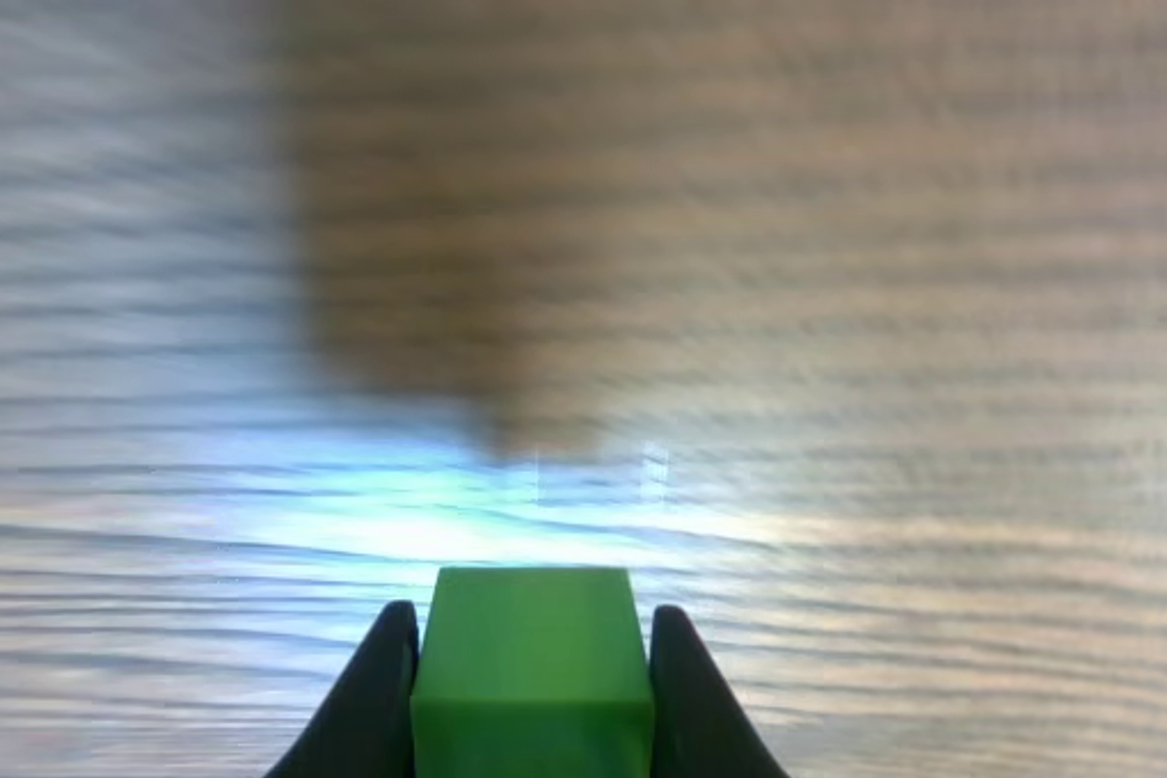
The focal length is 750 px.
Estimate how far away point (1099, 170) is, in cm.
13.7
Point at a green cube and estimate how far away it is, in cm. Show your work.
Pixel: (534, 694)
Edge pixels: (413, 695), (651, 695)
Apparent size = 651 − 413 = 238 px
Physical size ≈ 2.5 cm
Distance from the camera = focal length × physical size ÷ apparent size = 750 × 2.5 ÷ 238 = 7.9 cm
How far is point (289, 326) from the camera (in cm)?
14.0
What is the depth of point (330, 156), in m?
0.130
